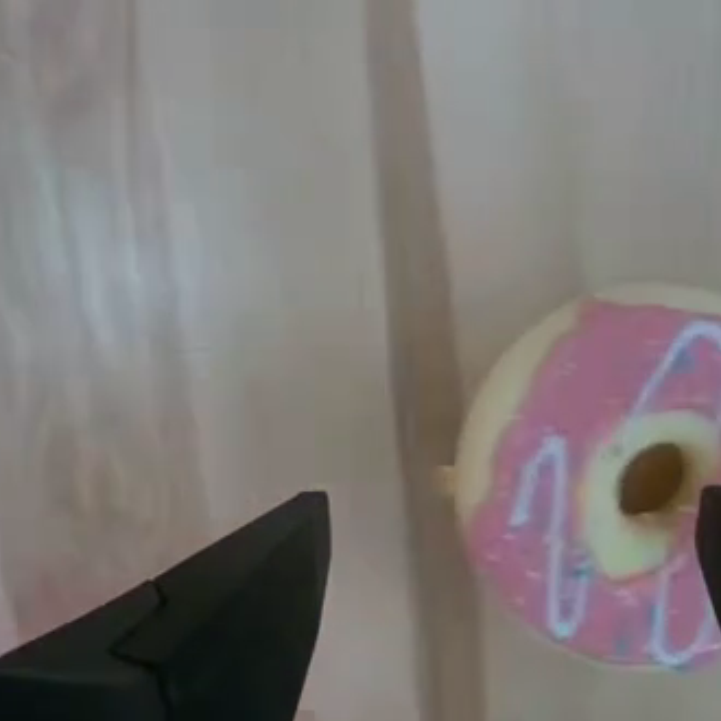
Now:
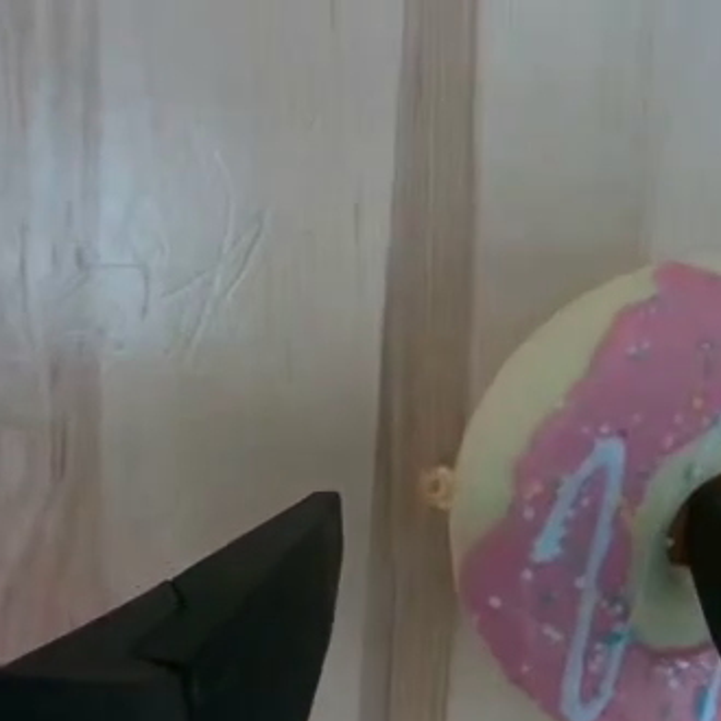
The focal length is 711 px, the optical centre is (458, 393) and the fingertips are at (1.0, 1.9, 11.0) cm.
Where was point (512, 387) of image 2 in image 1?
[484, 407]
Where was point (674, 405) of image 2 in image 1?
[596, 406]
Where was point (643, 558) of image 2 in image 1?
[591, 516]
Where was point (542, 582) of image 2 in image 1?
[520, 540]
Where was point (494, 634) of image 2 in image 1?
[494, 579]
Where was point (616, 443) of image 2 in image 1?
[559, 438]
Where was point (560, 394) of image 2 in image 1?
[514, 409]
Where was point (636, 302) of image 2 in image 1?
[564, 335]
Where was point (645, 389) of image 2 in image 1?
[575, 398]
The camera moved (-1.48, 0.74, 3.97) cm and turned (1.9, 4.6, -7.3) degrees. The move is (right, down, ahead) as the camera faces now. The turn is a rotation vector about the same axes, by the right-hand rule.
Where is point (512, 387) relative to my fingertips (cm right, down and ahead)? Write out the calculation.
Same point in image 1: (484, 407)
Lens distortion: small
Without the rotation = (484, 407) rotated by (-1.9, -4.6, 7.3) degrees = (424, 430)
Parallax in x = 424 - 512 = -88 px
Pixels from centre = 424 - 458 = -34 px
Depth = (focal length * move right - pixels from centre * move ahead) / parallax = (711 * (-1.48) - (-34) * 3.97) / (-88) = (-1052.28 - (-134.98)) / (-88) = -917.3 / (-88) = 10.4 cm
Right of the camera = (x - centre x) * depth / focal length = (512 - 458) * 10.4 / 711 = 0.8 cm
Down from the camera = (y - centre y) * depth / focal length = (387 - 393) * 10.4 / 711 = -0.1 cm
From the fingertips = (right, down, depth) - fingertips = (0.8, -0.1, 10.4) - (1.0, 1.9, 11.0) = (-0.2, -2.0, -0.6) cm
Between the fingers? no
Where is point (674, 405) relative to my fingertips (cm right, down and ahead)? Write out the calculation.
Same point in image 1: (596, 406)
Lens distortion: small
Without the rotation = (596, 406) rotated by (-1.9, -4.6, 7.3) degrees = (534, 443)
Parallax in x = 534 - 674 = -140 px
Pixels from centre = 534 - 458 = 76 px
Depth = (focal length * move right - pixels from centre * move ahead) / parallax = (711 * (-1.48) - 76 * 3.97) / (-140) = (-1052.28 - 301.72) / (-140) = -1354 / (-140) = 9.7 cm
Right of the camera = (x - centre x) * depth / focal length = (674 - 458) * 9.7 / 711 = 2.9 cm
Down from the camera = (y - centre y) * depth / focal length = (405 - 393) * 9.7 / 711 = 0.2 cm
From the fingertips = (right, down, depth) - fingertips = (2.9, 0.2, 9.7) - (1.0, 1.9, 11.0) = (1.9, -1.7, -1.3) cm
Between the fingers? no
